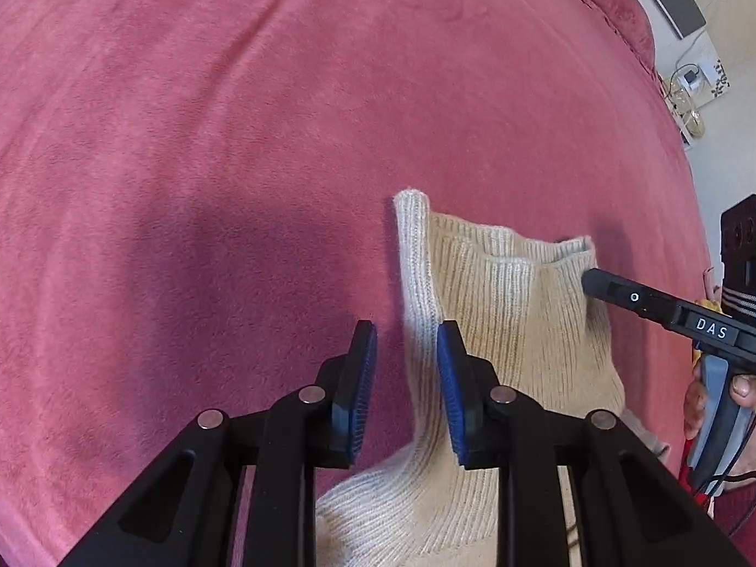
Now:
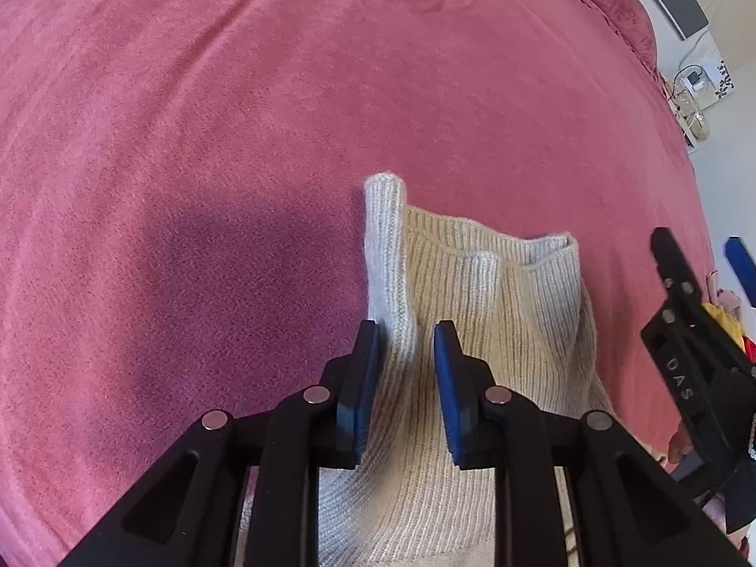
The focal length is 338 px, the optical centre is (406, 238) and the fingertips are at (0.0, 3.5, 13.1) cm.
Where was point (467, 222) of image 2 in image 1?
[501, 229]
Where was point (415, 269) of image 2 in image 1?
[458, 275]
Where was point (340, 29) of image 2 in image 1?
[374, 38]
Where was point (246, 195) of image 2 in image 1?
[299, 208]
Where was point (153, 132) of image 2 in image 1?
[196, 141]
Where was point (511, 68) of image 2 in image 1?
[525, 75]
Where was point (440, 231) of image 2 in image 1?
[479, 239]
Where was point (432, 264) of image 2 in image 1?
[473, 270]
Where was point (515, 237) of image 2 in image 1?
[540, 238]
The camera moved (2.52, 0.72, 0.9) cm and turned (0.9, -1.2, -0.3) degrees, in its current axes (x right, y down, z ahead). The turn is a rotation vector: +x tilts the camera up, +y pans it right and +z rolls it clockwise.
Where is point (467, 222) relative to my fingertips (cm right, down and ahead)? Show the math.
Match in image 1: (501, 229)
Lens distortion: small
With the camera's turn undone = (501, 229) rotated by (-0.9, 1.2, 0.3) degrees = (509, 235)
Parallax in x = 509 - 467 = 42 px
Pixels from centre = 509 - 406 = 103 px
Depth = (focal length * move right - pixels from centre * move ahead) / parallax = (338 * 2.52 - 103 * 0.9) / 42 = (851.76 - 92.7) / 42 = 759.06 / 42 = 18.1 cm
Right of the camera = (x - centre x) * depth / focal length = (467 - 406) * 18.1 / 338 = 3.3 cm
Down from the camera = (y - centre y) * depth / focal length = (222 - 238) * 18.1 / 338 = -0.9 cm
Offset = (right, down, depth) - fingertips = (3.3, -0.9, 18.1) - (0.0, 3.5, 13.1) = (3.3, -4.4, 5.0) cm
If I closed now, would that point be between the fingertips? no
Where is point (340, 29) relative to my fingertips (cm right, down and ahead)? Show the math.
Match in image 1: (374, 38)
Lens distortion: too large to triangulate
Depth by eye ≈ 18.1 cm
Right of the camera ≈ -4.2 cm
Down from the camera ≈ -13.2 cm
Offset = (right, down, depth) - fingertips = (-4.2, -13.2, 18.1) - (0.0, 3.5, 13.1) = (-4.2, -16.7, 5.0) cm
If I closed now, would that point be between the fingertips? no
